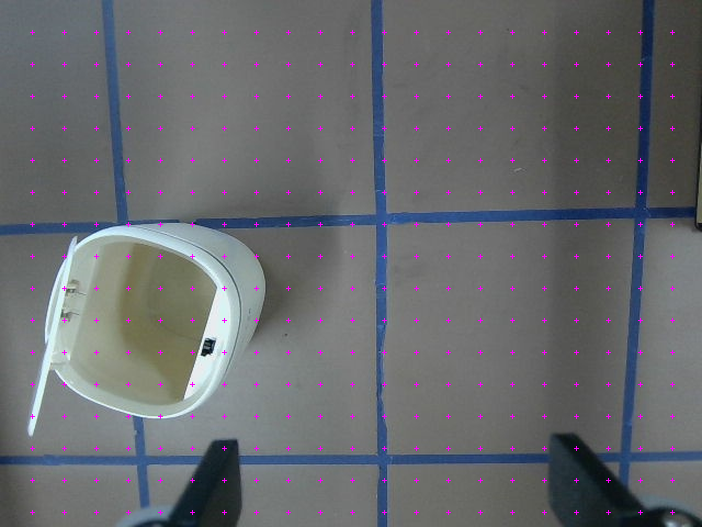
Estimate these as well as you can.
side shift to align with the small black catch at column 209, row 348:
Left 11.3 cm
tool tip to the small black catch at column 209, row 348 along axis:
19.4 cm
